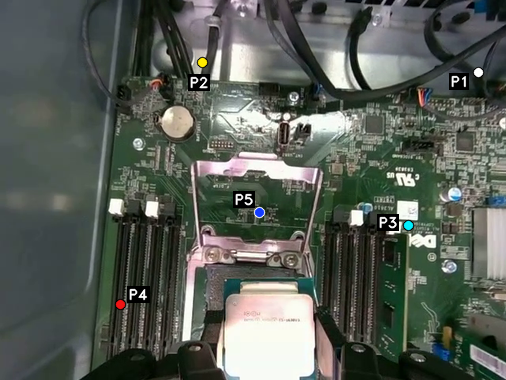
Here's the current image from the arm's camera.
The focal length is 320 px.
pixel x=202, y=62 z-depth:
217 millimetres
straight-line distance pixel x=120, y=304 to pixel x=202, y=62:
165 millimetres
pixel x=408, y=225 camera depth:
192 millimetres
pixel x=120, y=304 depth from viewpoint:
185 millimetres
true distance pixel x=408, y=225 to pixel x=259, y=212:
92 millimetres
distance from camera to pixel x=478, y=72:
200 millimetres
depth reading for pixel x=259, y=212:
192 millimetres
